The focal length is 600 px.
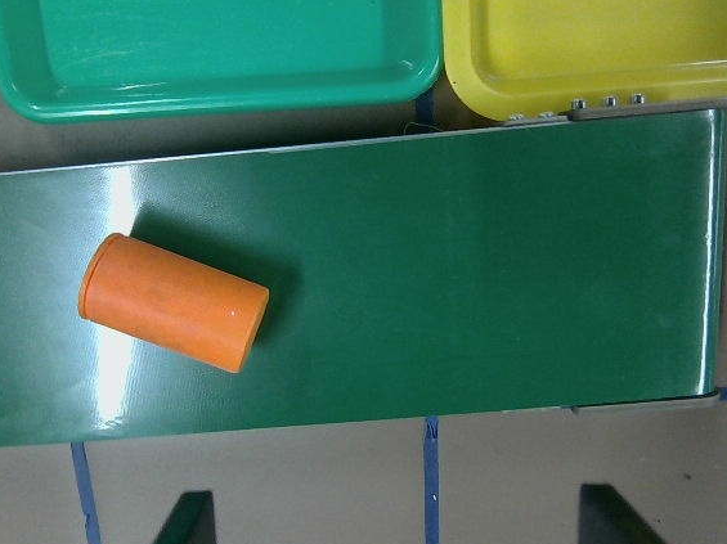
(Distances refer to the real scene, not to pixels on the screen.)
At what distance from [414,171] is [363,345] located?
0.311ft

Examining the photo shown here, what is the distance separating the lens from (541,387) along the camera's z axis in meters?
0.324

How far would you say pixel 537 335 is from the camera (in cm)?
31.8

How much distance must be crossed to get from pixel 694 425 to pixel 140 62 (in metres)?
0.424

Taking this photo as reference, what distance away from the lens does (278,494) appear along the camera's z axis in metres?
0.417

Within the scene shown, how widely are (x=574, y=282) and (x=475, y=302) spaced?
52 mm

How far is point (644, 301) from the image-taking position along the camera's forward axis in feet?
1.033

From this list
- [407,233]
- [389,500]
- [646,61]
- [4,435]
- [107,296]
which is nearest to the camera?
[107,296]

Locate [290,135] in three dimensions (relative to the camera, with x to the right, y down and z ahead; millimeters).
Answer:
(-44, -82, 363)

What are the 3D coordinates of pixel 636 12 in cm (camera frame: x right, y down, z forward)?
(15.5, -14.8, 34.7)

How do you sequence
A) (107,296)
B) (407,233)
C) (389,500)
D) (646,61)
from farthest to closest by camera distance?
(389,500), (646,61), (407,233), (107,296)

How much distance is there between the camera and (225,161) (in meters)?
0.299

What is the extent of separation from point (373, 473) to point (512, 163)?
0.234m

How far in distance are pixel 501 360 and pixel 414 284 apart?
0.063 m

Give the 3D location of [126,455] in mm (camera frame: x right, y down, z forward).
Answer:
(-165, 128, 410)

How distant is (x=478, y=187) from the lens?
302 millimetres

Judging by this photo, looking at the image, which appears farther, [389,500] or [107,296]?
[389,500]

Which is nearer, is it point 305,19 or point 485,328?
point 485,328

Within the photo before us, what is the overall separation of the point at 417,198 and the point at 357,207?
0.031 meters

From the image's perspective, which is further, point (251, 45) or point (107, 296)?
point (251, 45)

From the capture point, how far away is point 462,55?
32.5 centimetres

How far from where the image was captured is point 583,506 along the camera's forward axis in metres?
0.142

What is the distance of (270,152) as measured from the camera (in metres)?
0.298
